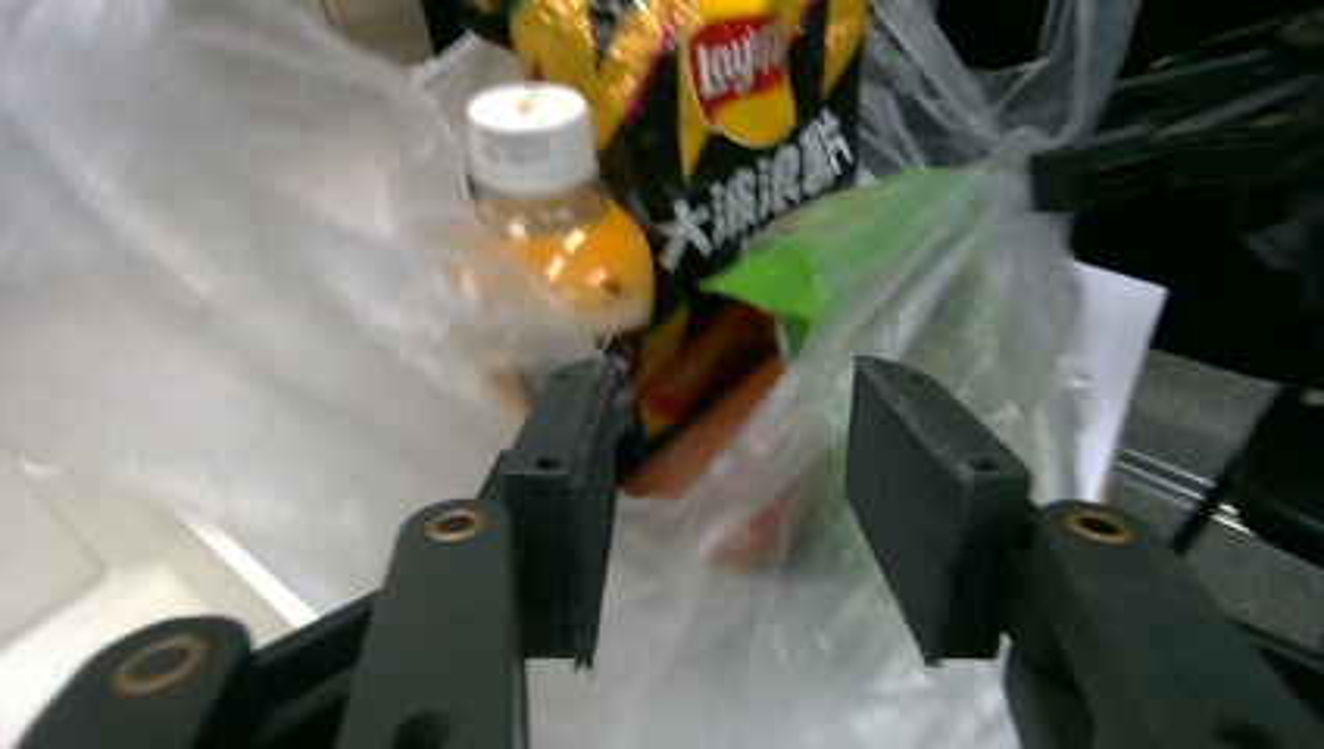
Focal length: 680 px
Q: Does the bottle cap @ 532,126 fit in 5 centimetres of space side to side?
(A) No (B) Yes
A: B
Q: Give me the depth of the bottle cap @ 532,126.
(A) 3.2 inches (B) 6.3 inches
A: B
